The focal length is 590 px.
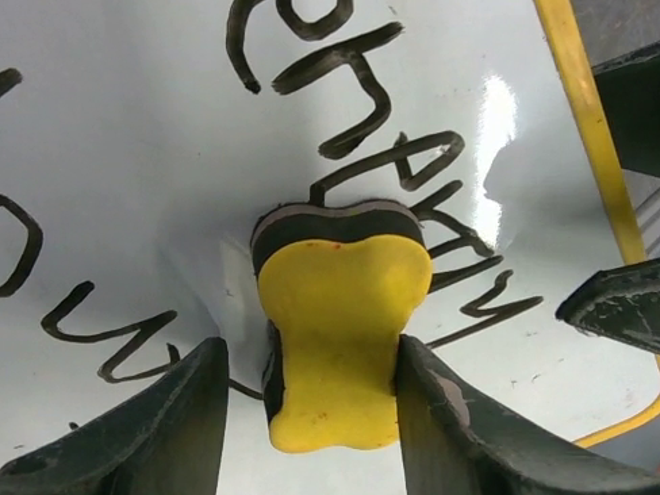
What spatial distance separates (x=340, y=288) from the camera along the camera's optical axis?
0.395 feet

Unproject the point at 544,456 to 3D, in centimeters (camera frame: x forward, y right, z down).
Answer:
(7.6, 2.8, 2.8)

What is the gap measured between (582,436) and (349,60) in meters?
0.144

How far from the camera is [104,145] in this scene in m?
0.122

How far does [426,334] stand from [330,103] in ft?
0.224

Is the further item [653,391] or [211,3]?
[653,391]

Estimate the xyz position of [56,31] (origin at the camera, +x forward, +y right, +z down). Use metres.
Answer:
(0.109, -0.051, -0.040)

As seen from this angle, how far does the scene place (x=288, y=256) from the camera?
0.116m

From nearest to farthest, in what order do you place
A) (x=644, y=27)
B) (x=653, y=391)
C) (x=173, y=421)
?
(x=173, y=421), (x=653, y=391), (x=644, y=27)

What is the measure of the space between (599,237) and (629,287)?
3.3 cm

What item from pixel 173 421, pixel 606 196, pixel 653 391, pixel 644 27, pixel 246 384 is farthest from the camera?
pixel 644 27

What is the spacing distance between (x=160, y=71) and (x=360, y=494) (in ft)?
0.479

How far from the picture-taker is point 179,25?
0.110m

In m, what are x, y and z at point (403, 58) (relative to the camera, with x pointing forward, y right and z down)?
(0.116, 0.014, -0.036)

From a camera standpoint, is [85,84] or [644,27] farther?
[644,27]

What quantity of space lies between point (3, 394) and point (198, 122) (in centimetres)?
9.8

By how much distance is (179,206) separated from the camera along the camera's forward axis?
0.425 ft

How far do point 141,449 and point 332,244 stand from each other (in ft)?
0.178

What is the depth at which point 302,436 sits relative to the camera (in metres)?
0.138

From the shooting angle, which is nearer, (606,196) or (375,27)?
(375,27)

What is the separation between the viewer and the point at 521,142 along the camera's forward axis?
0.128 m

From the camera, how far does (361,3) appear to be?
0.109 metres

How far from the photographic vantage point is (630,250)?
0.147 m
